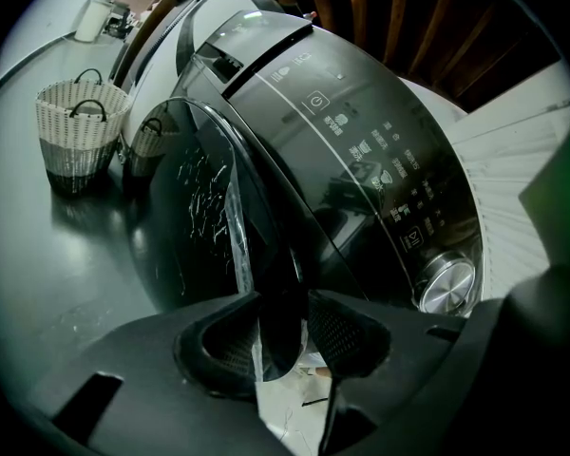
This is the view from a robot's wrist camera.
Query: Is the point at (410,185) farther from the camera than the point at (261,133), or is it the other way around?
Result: The point at (261,133)
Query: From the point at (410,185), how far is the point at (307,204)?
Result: Approximately 84 mm
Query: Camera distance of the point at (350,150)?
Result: Approximately 95 mm
